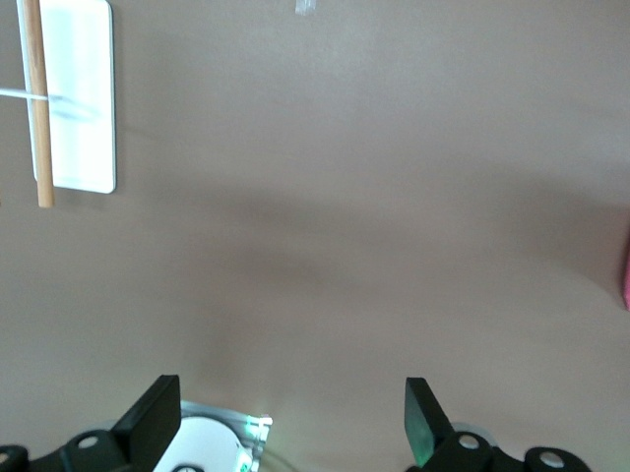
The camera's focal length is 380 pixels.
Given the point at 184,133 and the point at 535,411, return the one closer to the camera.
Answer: The point at 184,133
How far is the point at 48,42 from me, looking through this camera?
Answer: 0.471 m
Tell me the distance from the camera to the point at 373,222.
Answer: 0.553 m
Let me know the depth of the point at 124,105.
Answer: 0.498 m
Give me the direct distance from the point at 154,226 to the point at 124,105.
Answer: 0.167 m
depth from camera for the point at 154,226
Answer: 0.550 m
